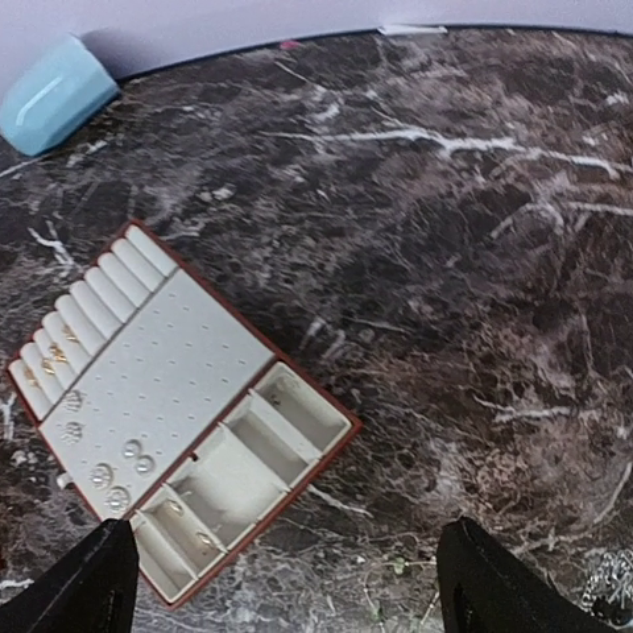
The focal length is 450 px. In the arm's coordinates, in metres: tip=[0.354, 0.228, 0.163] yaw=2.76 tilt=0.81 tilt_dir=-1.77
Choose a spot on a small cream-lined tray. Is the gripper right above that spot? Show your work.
Small cream-lined tray: pixel (182, 422)
Where the gripper would land: (344, 502)
Gap right in the picture: about -0.089 m
Gap up in the picture: about 0.046 m
Picture right, in the arm's axes = (cos(yaw), sin(yaw)) = (cos(2.76), sin(2.76)) = (-0.928, 0.372)
Picture up, in the arm's axes = (-sin(yaw), cos(yaw)) = (-0.372, -0.928)
Move = gap right * picture right + gap up * picture up = -0.089 * (-0.928, 0.372) + 0.046 * (-0.372, -0.928) = (0.065, -0.076) m
Target = tip + move = (0.354, 0.228) + (0.065, -0.076) = (0.419, 0.152) m
Distance to move = sqrt(0.065^2 + (-0.076)^2) = 0.100 m
Lined up (within 0.02 m)? 0.100 >= 0.02, so no
